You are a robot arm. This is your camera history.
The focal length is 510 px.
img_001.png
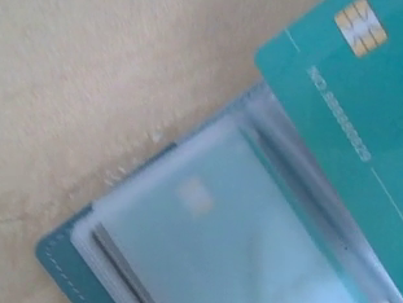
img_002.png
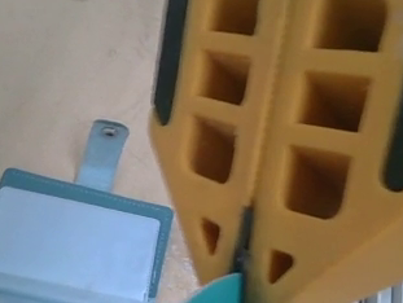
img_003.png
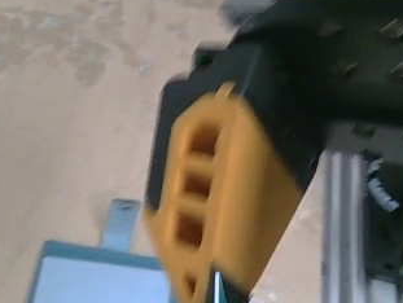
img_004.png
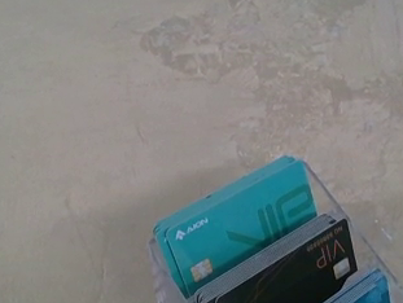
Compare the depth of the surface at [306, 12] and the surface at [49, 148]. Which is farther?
I'd go with the surface at [306, 12].

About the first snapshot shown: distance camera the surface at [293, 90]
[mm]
Around 133mm.

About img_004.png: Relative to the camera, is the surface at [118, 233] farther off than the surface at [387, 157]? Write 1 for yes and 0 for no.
0

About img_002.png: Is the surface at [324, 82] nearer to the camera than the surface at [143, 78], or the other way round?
the surface at [324, 82]

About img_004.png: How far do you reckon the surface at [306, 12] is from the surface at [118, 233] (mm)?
I get 295mm.

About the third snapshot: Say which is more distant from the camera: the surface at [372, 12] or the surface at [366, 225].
The surface at [366, 225] is deeper.

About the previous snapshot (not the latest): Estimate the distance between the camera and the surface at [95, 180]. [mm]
Looks like 421mm.

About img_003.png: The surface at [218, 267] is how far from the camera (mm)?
Its depth is about 127mm.

